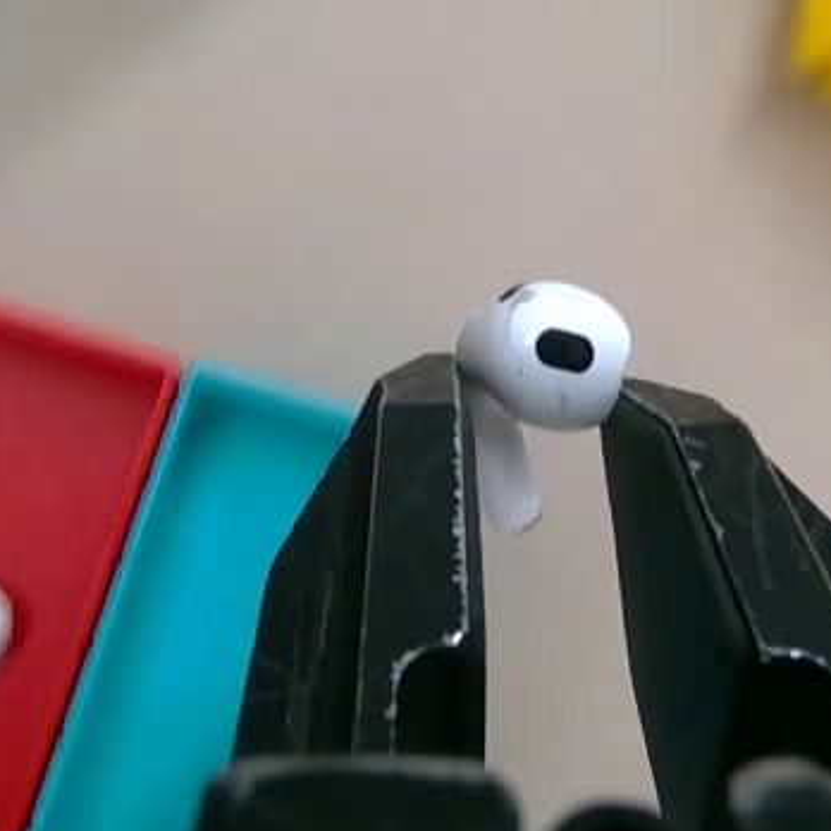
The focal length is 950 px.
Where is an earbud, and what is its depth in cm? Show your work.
Position in the image: (545, 352)
Endpoints: (457, 349), (573, 429)
Span in the image = sqrt((573 - 457)**2 + (429 - 349)**2) = 141 px
Real span ~ 1.5 cm
Depth = focal length * real span / span in the image = 950 * 1.5 / 141 = 10.1 cm
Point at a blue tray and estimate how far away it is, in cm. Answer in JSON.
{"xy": [249, 447], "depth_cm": 20.5}
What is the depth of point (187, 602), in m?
0.197
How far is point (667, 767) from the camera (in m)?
0.074
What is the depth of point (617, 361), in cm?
9.4
